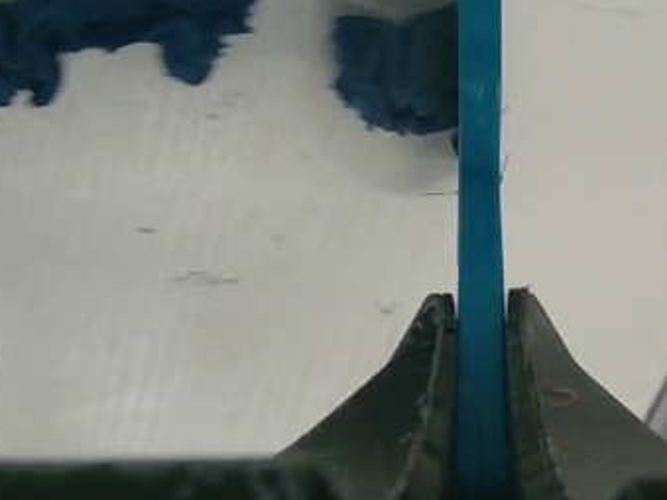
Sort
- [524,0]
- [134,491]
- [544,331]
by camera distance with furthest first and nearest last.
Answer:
[524,0] > [544,331] > [134,491]

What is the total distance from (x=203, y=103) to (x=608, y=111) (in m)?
0.128

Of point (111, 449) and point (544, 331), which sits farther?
point (111, 449)

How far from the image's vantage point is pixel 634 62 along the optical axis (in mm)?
256

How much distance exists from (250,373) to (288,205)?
62mm

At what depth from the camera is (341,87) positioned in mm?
234

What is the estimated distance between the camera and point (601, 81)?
10.10 inches

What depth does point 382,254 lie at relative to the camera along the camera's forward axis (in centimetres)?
27.1

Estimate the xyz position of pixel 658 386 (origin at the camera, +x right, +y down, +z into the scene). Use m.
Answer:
(0.140, 0.060, 0.352)

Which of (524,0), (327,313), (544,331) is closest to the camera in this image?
(544,331)

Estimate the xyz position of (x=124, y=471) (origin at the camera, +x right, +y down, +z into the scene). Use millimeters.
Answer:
(-8, 9, 36)

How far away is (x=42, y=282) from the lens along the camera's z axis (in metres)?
0.246

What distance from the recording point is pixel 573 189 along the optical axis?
0.278 m

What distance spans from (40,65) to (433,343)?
5.05 inches

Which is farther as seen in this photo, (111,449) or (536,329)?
(111,449)

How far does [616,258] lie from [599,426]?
0.232m

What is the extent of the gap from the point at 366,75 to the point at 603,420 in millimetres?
160

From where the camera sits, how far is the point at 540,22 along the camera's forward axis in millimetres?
240

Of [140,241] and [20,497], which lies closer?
[20,497]

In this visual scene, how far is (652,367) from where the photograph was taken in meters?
0.342

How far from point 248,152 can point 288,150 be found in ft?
0.035

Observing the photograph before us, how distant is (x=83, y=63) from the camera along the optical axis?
215 millimetres

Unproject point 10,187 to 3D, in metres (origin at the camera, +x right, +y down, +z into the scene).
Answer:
(-0.080, -0.016, 0.229)
